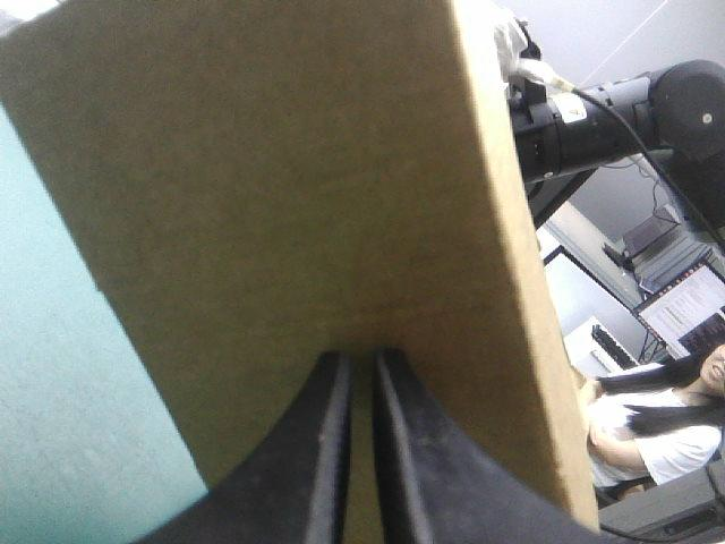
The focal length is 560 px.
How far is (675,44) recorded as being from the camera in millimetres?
1901

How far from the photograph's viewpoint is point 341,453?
0.092m

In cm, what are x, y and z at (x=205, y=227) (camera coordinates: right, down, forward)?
(-3.2, -0.4, 11.9)

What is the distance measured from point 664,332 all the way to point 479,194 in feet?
5.798

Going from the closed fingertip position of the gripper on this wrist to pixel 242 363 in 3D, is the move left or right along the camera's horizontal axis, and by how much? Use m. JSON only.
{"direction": "left", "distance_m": 0.028}

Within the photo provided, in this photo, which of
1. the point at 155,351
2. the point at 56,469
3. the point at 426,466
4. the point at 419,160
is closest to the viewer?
the point at 426,466

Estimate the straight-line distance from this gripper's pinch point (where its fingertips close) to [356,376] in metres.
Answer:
0.005

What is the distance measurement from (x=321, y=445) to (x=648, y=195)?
2362 mm

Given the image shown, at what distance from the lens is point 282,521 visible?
61mm

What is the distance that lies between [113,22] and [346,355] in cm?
7.8

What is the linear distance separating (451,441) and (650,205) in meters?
2.363

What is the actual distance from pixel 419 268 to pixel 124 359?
0.427m

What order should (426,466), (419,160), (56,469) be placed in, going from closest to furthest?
(426,466)
(419,160)
(56,469)

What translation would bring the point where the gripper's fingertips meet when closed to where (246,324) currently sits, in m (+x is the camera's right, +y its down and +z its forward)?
(-0.027, -0.013, 0.006)

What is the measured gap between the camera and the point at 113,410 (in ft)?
1.412

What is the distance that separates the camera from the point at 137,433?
1.409ft

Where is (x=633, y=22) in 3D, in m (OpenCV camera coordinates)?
(0.927, -0.747, 1.903)

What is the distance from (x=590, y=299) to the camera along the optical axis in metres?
1.784

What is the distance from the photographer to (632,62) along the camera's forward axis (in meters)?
1.944

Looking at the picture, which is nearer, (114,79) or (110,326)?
(114,79)

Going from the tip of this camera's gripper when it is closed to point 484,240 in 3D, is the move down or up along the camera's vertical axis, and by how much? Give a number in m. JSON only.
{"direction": "up", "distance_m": 0.032}

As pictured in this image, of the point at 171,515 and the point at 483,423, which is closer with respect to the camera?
the point at 483,423

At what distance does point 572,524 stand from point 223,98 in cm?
8.9

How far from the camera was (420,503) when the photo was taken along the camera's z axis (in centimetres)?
6.5

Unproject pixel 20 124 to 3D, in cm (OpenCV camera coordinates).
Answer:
(-7.2, -2.6, 12.1)

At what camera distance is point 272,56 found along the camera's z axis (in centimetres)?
10.2
